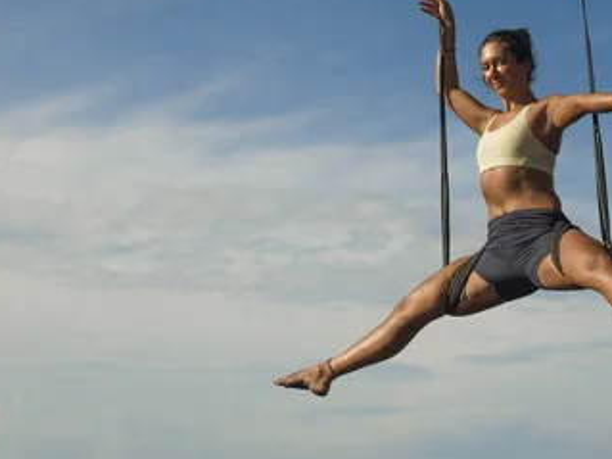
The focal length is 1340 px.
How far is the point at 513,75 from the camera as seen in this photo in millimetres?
7986

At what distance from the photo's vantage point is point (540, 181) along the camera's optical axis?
25.4 feet

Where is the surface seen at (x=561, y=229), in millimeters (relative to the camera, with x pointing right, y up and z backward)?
(1421, 0, -7458)

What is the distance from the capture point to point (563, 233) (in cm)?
742

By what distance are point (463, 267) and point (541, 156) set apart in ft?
2.60

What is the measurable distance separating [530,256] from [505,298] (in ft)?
1.25

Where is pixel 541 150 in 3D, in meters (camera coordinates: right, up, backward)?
(1.36, 0.45, -7.74)

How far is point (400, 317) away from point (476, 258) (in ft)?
1.90

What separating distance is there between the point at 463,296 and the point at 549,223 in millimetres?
665

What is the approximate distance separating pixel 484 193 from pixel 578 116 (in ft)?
2.57

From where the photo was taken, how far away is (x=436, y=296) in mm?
7873

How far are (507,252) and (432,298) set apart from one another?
54cm

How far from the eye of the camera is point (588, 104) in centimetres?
731

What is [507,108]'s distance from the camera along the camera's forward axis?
8039mm

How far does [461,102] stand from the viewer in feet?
27.1

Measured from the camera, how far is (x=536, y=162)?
7733 mm

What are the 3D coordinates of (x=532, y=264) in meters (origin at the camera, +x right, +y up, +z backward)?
(1.26, -0.19, -7.48)

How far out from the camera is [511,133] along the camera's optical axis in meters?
7.74
